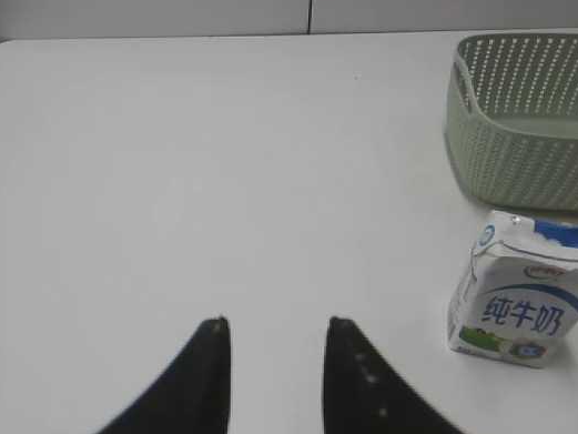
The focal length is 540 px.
**Question:** Depth reading at pixel x=282, y=38?
A) 66 centimetres B) 114 centimetres C) 197 centimetres D) 342 centimetres
**Answer:** A

**Question:** Depth to pixel x=101, y=405, please.
A) 33 centimetres B) 16 centimetres
**Answer:** A

**Question:** How far off is pixel x=101, y=405 from pixel x=392, y=422?
A) 14 centimetres B) 30 centimetres C) 3 centimetres D) 7 centimetres
**Answer:** B

**Question:** Next: pixel x=392, y=422 or pixel x=397, y=82, which is closer to the camera?
A) pixel x=392, y=422 B) pixel x=397, y=82
**Answer:** A

**Question:** Give the depth of pixel x=507, y=365 relative to the camera.
A) 37 centimetres B) 53 centimetres
**Answer:** A

**Question:** Please estimate how far pixel x=131, y=17 lies from pixel x=397, y=82.
A) 59 centimetres B) 32 centimetres
**Answer:** B

